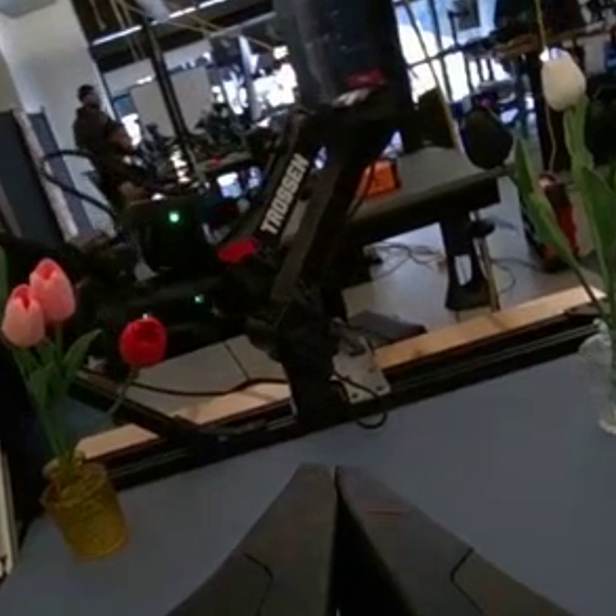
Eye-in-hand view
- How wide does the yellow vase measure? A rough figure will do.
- 7 centimeters.
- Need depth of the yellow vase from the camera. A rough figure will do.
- 67 centimeters.
